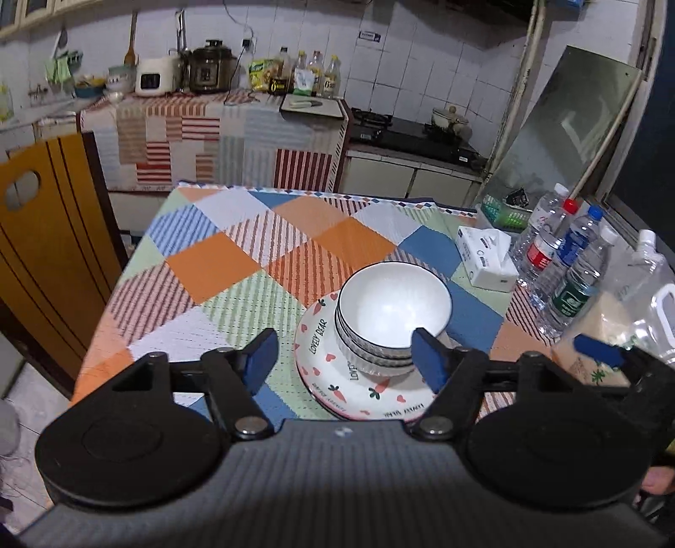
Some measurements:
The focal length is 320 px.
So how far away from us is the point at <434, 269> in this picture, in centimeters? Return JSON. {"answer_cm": 58.1}
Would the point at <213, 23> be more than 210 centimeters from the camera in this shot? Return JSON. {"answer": false}
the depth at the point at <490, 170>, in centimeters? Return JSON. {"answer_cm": 132.2}
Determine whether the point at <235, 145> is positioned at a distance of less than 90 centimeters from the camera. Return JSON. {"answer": false}
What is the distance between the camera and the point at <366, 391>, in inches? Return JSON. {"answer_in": 13.5}
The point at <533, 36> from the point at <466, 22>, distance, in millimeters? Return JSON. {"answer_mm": 603}
